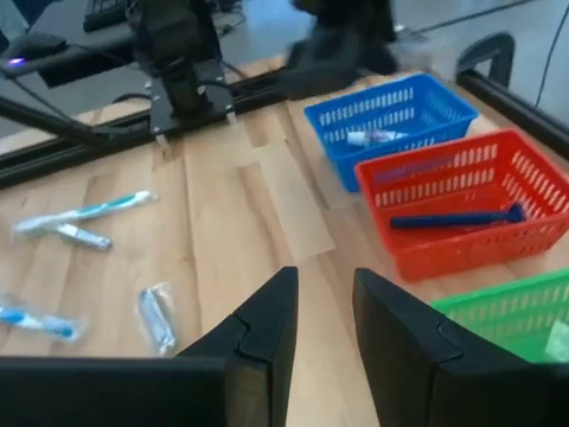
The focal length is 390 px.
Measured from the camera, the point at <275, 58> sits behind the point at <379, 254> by 34.3 cm.
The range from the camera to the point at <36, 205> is 51.7 cm.
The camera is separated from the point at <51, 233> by 46.7 cm.
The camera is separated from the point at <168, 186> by 48.6 cm.
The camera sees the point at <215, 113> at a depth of 55.9 cm.
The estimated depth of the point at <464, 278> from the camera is 30.6 cm.
